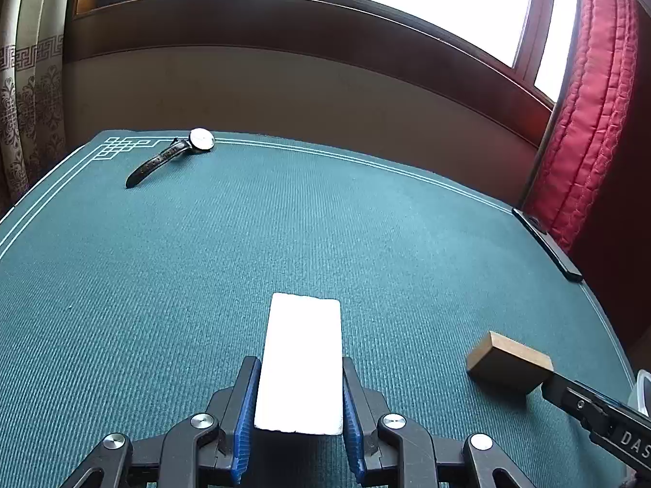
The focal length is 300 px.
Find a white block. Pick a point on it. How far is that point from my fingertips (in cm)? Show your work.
Where the fingertips would meet: at (295, 363), depth ≈ 13.1 cm
White block: at (301, 361), depth ≈ 10.5 cm
Ahead = object depth - fingertip depth = 10.5 - 13.1 = -2.6 cm
Right of the fingertips ≈ 0.3 cm
Down from the fingertips ≈ -0.8 cm
Distance = √(ahead² + right² + down²) = √((-2.6)² + 0.3² + (-0.8)²) = 2.7 cm
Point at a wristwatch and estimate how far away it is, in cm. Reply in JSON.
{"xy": [172, 153], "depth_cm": 24.8}
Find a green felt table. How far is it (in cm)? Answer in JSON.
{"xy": [150, 297], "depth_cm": 15.3}
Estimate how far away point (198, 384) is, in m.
0.13
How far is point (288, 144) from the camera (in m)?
0.34
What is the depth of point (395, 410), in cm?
13.3
